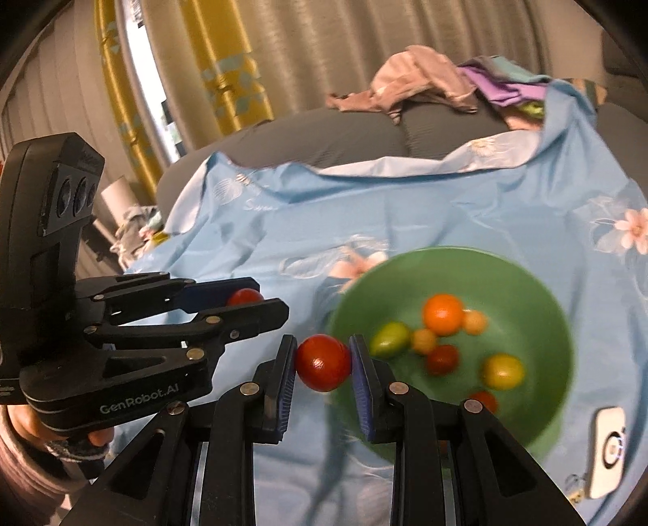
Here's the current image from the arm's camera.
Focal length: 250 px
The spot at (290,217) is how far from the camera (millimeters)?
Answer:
528
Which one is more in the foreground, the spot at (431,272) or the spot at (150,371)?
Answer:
spot at (150,371)
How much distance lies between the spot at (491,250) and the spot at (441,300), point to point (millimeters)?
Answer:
165
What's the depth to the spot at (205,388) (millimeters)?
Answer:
79
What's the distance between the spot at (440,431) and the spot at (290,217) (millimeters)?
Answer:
511
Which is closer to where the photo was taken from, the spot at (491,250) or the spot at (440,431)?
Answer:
spot at (440,431)
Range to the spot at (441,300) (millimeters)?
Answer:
230
